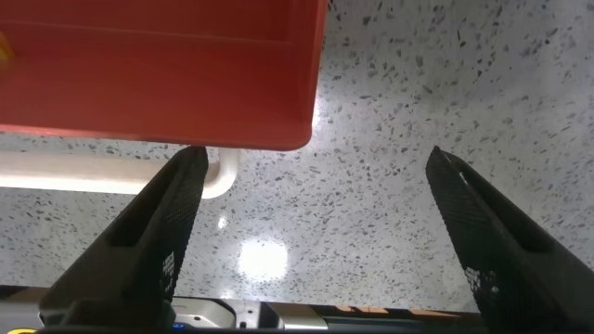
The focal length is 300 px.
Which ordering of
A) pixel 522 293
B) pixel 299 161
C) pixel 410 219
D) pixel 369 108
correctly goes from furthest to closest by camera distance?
pixel 410 219 → pixel 299 161 → pixel 369 108 → pixel 522 293

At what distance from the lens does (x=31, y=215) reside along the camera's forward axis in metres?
0.19

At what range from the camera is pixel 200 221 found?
193mm

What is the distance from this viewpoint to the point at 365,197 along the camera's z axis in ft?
0.59

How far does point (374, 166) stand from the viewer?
0.17 m

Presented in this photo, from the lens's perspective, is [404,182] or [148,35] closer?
[148,35]

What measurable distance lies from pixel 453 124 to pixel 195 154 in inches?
4.84

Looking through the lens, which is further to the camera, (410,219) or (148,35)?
(410,219)

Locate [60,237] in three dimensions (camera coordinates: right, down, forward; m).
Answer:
(-0.159, 0.045, 0.202)

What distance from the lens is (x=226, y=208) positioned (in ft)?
0.61

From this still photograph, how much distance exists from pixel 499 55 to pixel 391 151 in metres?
0.06

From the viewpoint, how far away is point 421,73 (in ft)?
0.43

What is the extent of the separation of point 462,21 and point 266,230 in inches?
6.02

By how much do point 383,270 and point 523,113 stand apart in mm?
141

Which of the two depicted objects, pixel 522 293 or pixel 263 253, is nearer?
pixel 522 293

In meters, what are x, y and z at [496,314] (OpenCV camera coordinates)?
(0.056, 0.040, 0.083)

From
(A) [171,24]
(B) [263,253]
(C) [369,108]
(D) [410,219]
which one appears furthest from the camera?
(B) [263,253]

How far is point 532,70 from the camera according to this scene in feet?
0.43

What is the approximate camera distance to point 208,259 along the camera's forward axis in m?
0.22

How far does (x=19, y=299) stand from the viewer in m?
0.30

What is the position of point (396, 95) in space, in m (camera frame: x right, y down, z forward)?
(0.047, -0.035, 0.139)

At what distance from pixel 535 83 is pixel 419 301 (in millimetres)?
198

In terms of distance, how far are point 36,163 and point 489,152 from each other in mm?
218
